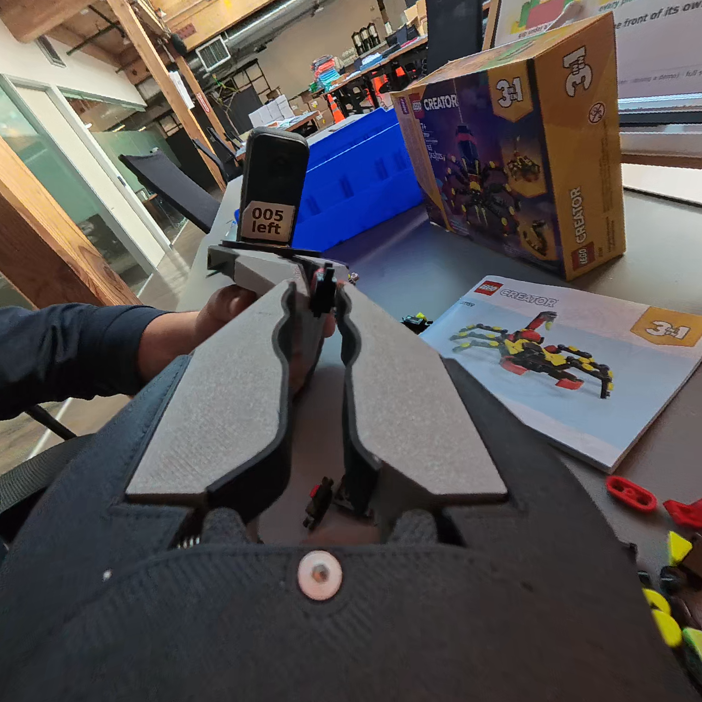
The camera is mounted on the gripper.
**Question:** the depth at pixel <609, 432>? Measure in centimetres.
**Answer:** 18 centimetres

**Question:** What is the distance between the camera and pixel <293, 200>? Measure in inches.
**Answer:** 11 inches

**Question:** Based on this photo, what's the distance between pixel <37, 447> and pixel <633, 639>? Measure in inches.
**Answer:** 108 inches

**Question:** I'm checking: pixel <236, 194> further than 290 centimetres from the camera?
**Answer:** No

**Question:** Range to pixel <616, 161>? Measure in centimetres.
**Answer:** 22 centimetres

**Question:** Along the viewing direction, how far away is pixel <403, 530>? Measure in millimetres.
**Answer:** 62 millimetres

